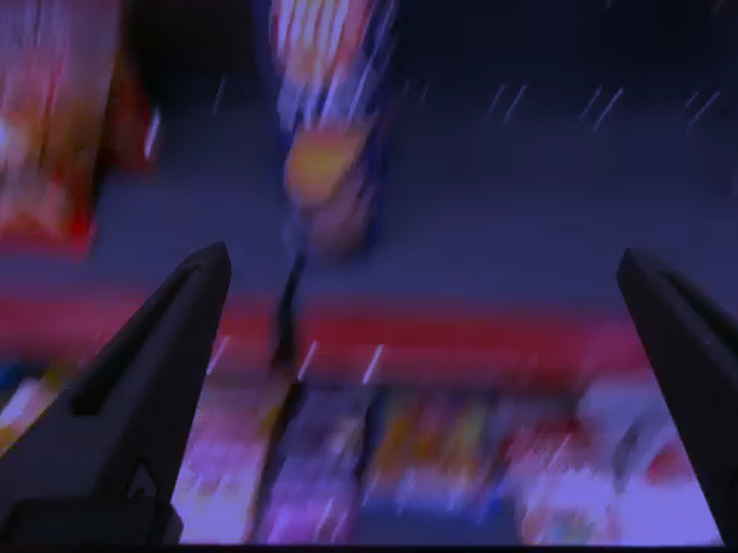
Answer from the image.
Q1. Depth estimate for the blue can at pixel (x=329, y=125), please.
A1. 27.9 cm

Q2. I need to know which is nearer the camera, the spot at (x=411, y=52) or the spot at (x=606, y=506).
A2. The spot at (x=411, y=52)

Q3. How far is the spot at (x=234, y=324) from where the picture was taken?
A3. 32.3 cm

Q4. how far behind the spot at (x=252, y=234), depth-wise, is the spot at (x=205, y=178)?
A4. 5.5 cm

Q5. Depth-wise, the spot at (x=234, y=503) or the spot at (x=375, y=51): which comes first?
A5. The spot at (x=375, y=51)

